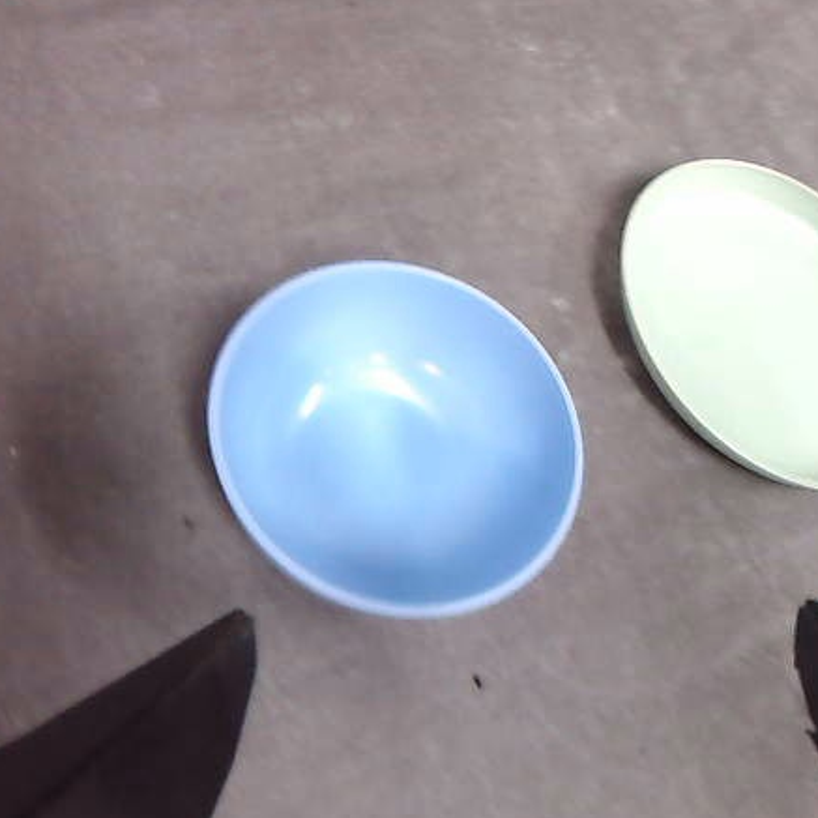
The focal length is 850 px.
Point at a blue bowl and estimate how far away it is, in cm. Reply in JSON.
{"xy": [395, 433], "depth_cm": 35.3}
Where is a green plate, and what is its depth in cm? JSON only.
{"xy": [779, 326], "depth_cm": 48.2}
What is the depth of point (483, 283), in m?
0.416
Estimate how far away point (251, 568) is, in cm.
31.9
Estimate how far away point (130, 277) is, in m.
0.345
